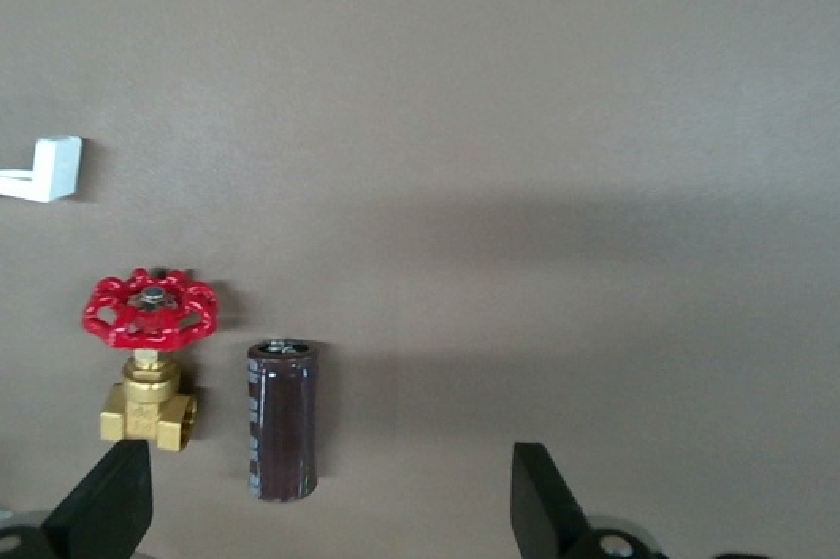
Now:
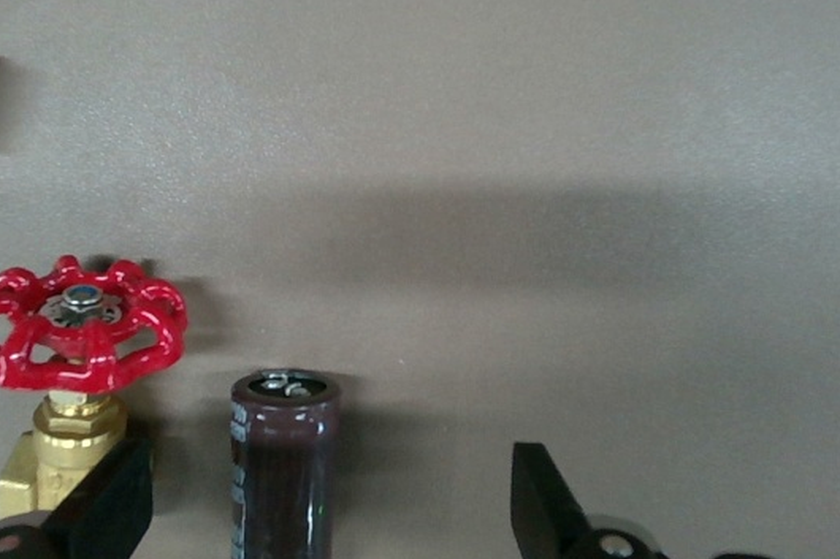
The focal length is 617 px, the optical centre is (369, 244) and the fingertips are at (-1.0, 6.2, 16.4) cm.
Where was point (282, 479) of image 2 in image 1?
[281, 406]
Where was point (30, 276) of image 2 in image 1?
[119, 282]
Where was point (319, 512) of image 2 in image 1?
[306, 428]
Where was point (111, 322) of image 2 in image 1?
[172, 309]
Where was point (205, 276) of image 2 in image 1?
[227, 279]
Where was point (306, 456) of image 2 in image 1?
[297, 390]
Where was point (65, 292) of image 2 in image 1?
[142, 291]
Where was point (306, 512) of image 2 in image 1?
[298, 427]
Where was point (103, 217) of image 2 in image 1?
[159, 242]
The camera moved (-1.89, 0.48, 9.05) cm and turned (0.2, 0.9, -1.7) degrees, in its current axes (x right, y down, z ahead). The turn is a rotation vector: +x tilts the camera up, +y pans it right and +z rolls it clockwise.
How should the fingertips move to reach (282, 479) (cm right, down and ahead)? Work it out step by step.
Same point in image 1: (281, 406)
Lens distortion: small
Corrected for the turn = (281, 406) rotated by (-0.2, -0.9, 1.7) degrees = (266, 406)
Disparity in y = 406 - 479 = -73 px
Pixels from centre = 406 - 244 = 162 px
Depth = (focal length · move down - pixels from centre · move ahead) / disparity = (617 · 0.48 - 162 · 9.05) / (-73) = (296.16 - 1466.1) / (-73) = -1169.94 / (-73) = 16.0 cm
Right of the camera = (x - centre x) · depth / focal length = (282 - 369) · 16.0 / 617 = -2.3 cm
Down from the camera = (y - centre y) · depth / focal length = (479 - 244) · 16.0 / 617 = 6.1 cm
From the fingertips = (right, down, depth) - fingertips = (-2.3, 6.1, 16.0) - (-1.0, 6.2, 16.4) = (-1.3, -0.1, -0.4) cm
Would closing now pinch that exact spot? yes
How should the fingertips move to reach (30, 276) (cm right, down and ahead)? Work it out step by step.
Same point in image 1: (119, 282)
Lens distortion: small
Corrected for the turn = (119, 282) rotated by (-0.2, -0.9, 1.7) degrees = (107, 277)
Disparity in x = 107 - 30 = 77 px
Pixels from centre = 107 - 369 = -262 px
Depth = (focal length · move right - pixels from centre · move ahead) / disparity = (617 · (-1.89) - (-262) · 9.05) / 77 = (-1166.13 - (-2371.1)) / 77 = 1204.97 / 77 = 15.6 cm
Right of the camera = (x - centre x) · depth / focal length = (30 - 369) · 15.6 / 617 = -8.6 cm
Down from the camera = (y - centre y) · depth / focal length = (276 - 244) · 15.6 / 617 = 0.8 cm
From the fingertips = (right, down, depth) - fingertips = (-8.6, 0.8, 15.6) - (-1.0, 6.2, 16.4) = (-7.6, -5.4, -0.8) cm
Would closing now pinch that exact spot? no
